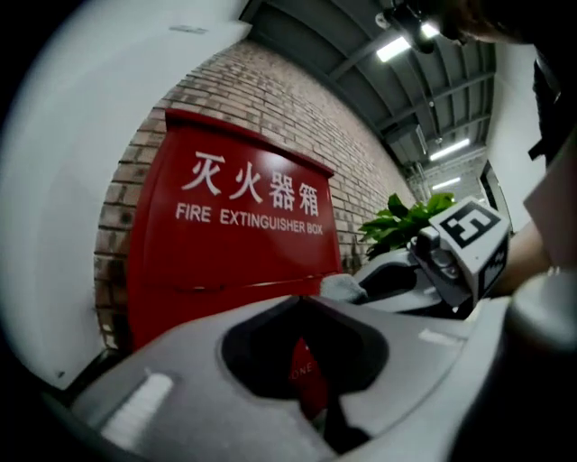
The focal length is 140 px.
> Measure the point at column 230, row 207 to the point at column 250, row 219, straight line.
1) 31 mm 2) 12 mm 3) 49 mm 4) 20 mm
1
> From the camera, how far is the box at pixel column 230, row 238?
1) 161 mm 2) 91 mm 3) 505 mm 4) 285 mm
1
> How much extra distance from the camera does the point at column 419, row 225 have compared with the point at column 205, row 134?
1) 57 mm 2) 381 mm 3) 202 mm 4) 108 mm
3
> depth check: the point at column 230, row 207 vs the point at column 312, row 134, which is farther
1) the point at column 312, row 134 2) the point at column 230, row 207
1
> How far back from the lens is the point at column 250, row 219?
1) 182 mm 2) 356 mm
1
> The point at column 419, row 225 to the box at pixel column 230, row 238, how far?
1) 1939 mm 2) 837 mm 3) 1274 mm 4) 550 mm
4
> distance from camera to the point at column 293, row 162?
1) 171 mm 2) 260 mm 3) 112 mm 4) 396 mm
2
